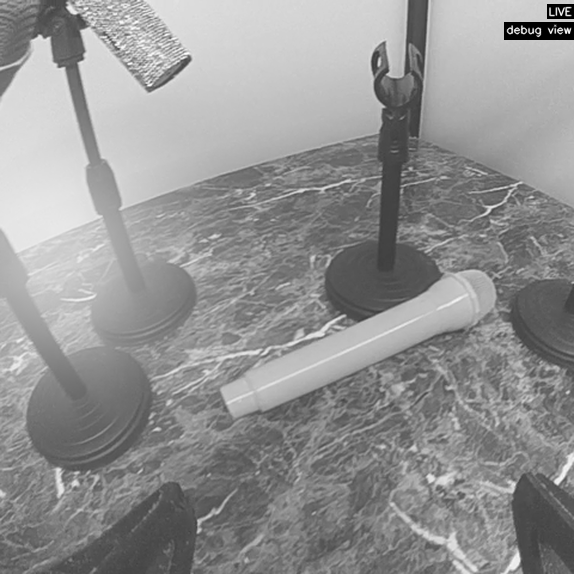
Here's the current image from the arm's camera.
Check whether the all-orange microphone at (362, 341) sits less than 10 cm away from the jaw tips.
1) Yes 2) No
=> 2
